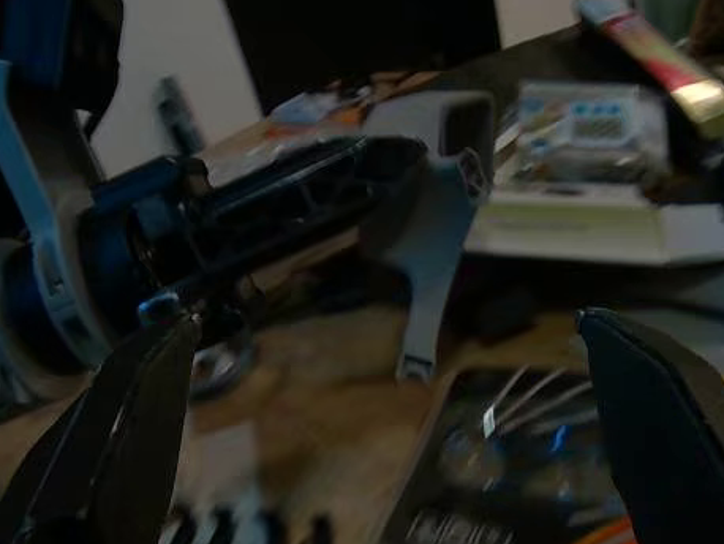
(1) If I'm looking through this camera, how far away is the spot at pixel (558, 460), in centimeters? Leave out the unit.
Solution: 23.8
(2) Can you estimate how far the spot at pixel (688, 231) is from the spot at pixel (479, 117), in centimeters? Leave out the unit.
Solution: 15.0
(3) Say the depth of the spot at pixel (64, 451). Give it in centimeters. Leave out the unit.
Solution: 7.1
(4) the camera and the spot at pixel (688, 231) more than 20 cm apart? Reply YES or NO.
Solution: YES
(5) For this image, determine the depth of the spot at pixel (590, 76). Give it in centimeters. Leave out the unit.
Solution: 44.6
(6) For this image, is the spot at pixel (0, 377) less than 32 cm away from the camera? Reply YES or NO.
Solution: YES
